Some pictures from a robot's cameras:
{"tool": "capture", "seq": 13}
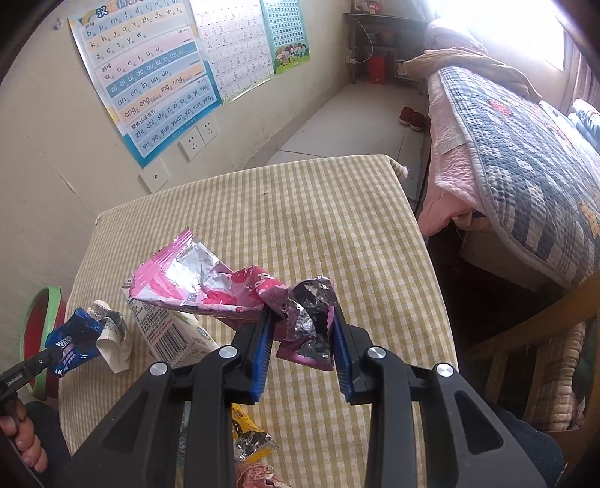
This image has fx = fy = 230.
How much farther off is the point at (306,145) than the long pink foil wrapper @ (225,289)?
about 101.0cm

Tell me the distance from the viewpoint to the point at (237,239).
about 25.3cm

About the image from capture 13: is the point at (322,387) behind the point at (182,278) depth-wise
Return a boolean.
true

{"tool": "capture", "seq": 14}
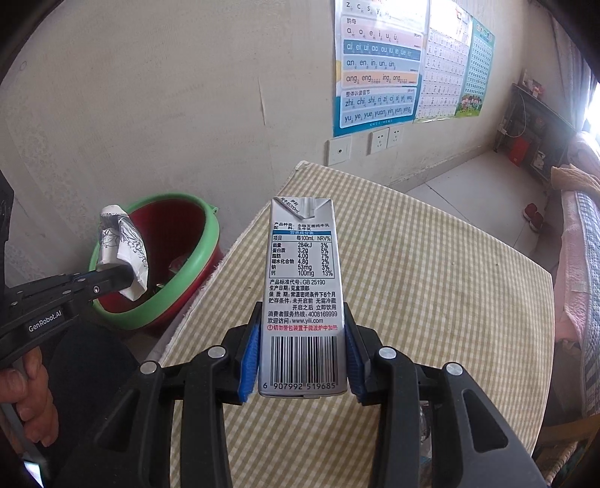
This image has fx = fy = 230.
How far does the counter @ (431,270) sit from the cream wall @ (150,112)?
about 53.6cm

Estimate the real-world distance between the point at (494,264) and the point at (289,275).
about 34.8cm

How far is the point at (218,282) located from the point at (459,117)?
about 130.3cm

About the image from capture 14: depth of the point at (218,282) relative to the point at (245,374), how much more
about 20.7cm

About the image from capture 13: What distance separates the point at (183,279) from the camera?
about 11.6cm

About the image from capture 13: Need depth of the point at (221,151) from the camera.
about 80.4cm

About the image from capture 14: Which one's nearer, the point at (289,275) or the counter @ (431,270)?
the point at (289,275)

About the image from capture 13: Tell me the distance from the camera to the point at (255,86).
about 80.2cm

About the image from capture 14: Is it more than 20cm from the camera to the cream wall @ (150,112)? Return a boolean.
true

